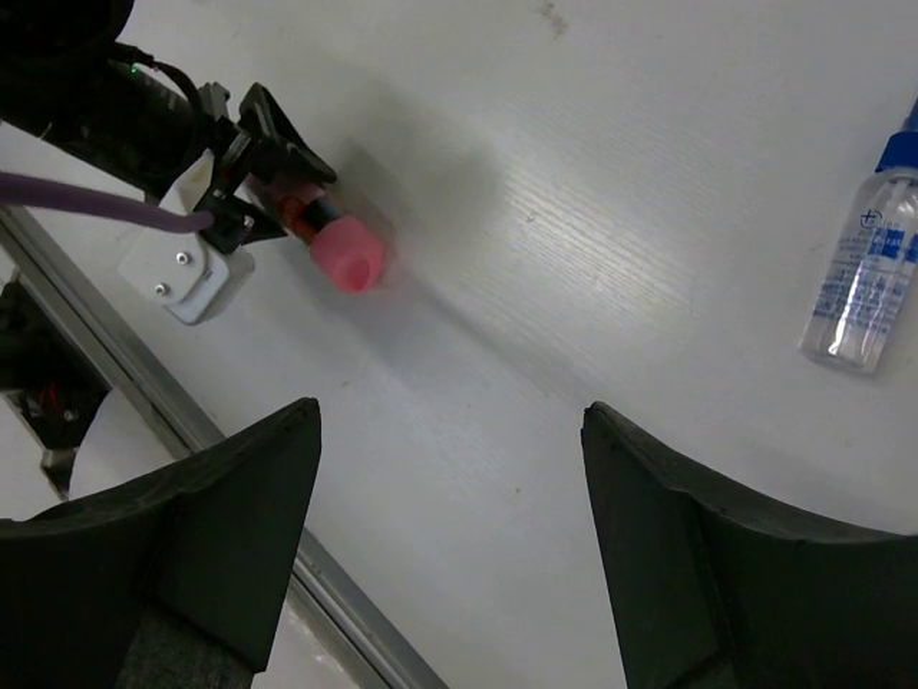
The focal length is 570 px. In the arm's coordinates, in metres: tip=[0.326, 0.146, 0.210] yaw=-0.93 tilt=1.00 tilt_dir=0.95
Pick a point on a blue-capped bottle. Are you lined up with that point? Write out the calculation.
Blue-capped bottle: pixel (871, 269)
Where the gripper would land if lowered straight down: (608, 393)
Error right in the image: about 0.124 m
Error up in the image: about 0.058 m
Image right, in the arm's axes = (cos(yaw), sin(yaw)) = (cos(-0.93), sin(-0.93)) = (0.598, -0.802)
Image up, in the arm's axes = (-sin(yaw), cos(yaw)) = (0.802, 0.598)
Move = error right * image right + error up * image up = 0.124 * (0.598, -0.802) + 0.058 * (0.802, 0.598) = (0.121, -0.065) m
Target = tip + move = (0.326, 0.146) + (0.121, -0.065) = (0.447, 0.081) m
Distance to move = sqrt(0.121^2 + (-0.065)^2) = 0.137 m
Lined up (within 0.02 m)? 0.137 >= 0.02, so no
